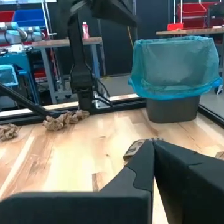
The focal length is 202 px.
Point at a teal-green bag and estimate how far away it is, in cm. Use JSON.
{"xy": [175, 62], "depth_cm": 52.6}
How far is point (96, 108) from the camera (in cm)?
71.9
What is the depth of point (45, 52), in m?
2.50
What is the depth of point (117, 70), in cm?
442.3
